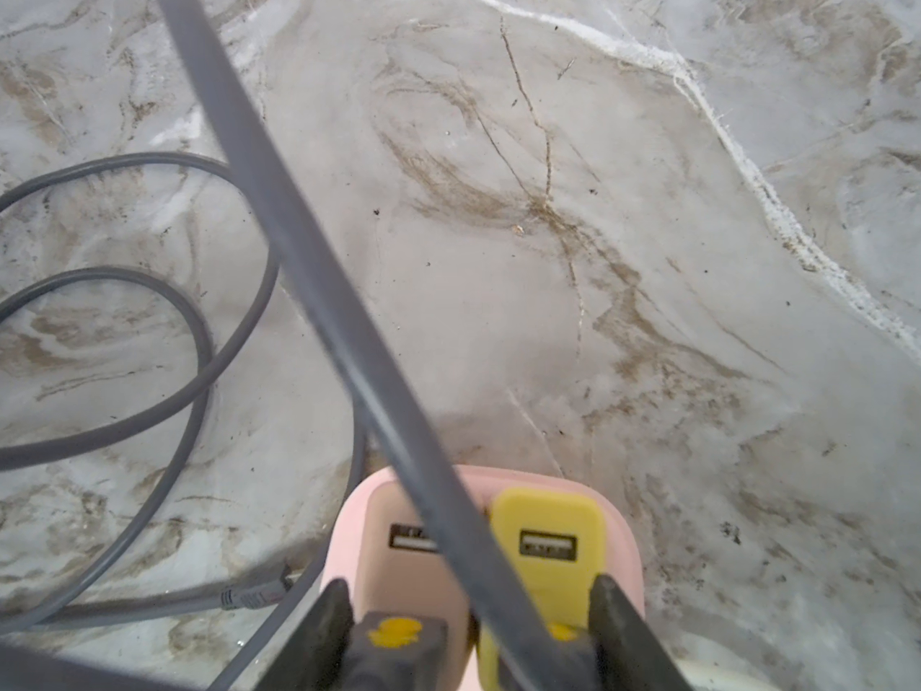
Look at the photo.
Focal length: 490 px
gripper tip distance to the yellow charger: 2 cm
